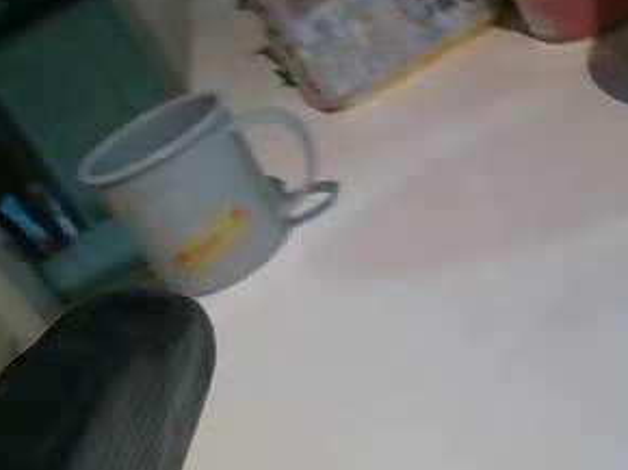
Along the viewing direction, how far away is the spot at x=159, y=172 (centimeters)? I'd estimate 42.3 centimeters.
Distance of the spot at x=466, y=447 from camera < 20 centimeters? no
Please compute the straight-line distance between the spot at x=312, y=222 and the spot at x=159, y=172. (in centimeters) It's about 8.8 centimeters.
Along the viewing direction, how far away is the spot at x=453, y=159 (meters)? I'd estimate 0.448 meters.
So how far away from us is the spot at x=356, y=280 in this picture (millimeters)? 396 millimeters.
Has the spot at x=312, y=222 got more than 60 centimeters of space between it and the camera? no
